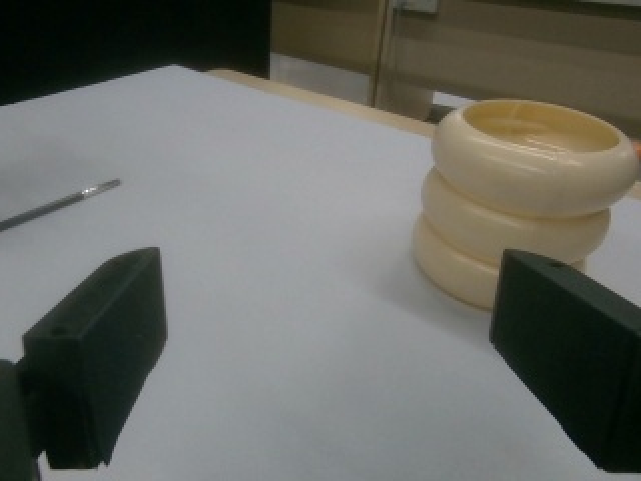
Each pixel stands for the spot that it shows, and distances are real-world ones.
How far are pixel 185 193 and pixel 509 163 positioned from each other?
0.249 m

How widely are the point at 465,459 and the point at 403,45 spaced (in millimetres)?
1682

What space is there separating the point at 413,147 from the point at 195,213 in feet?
0.792

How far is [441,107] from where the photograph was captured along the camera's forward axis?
220.7 cm

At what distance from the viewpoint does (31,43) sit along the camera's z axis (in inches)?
42.16

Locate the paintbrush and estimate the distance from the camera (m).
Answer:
(15,219), 0.313 m

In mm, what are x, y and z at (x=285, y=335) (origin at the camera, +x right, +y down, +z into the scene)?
(-20, 54, 246)

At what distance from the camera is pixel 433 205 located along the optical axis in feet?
0.870

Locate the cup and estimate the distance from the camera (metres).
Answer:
[521, 197], 0.221 metres

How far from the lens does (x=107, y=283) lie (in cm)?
7.6

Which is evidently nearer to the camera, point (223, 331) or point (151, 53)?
point (223, 331)

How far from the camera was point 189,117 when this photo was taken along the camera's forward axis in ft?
1.606

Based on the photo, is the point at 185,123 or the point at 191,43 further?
the point at 191,43

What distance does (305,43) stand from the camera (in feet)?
6.052

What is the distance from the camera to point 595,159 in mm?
218

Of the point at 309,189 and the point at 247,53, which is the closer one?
the point at 309,189

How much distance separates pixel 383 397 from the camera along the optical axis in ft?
0.718

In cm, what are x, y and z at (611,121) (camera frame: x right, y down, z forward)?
(92.4, -38.0, 144.9)

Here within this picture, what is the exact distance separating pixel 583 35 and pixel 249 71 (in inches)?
40.87
